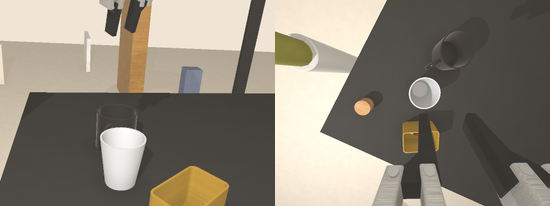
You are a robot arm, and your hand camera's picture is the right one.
distance camera the cylinder at x=363, y=106
In centimetres, please.
Maybe 30.1 centimeters.
which is nearer, the point at x=320, y=158 or the cup at x=424, y=93
The cup at x=424, y=93, by the look of it.
How far into the scene is the point at x=344, y=95, counting from the camera (centimetres)?
The depth is 32.7 centimeters.
